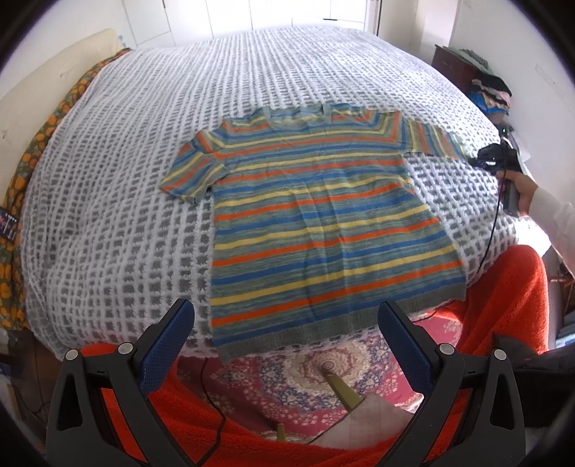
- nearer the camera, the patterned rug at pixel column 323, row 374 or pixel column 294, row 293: Pixel column 294, row 293.
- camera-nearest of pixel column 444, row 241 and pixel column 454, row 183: Pixel column 444, row 241.
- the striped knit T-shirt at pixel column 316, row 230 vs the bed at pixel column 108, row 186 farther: The bed.
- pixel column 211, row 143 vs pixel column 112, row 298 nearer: Pixel column 112, row 298.
